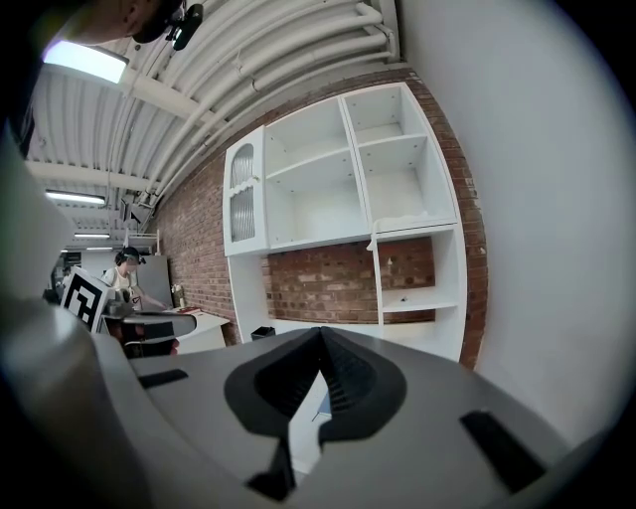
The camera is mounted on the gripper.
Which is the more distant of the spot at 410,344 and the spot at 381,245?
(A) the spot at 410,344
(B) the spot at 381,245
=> B
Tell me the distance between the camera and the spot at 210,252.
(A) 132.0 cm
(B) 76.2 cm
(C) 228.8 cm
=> A
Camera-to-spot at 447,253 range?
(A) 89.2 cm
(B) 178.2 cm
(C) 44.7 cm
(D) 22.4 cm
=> C
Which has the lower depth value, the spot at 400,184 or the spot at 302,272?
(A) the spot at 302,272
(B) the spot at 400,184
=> B
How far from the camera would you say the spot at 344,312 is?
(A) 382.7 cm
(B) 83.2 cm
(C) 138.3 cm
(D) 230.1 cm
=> B
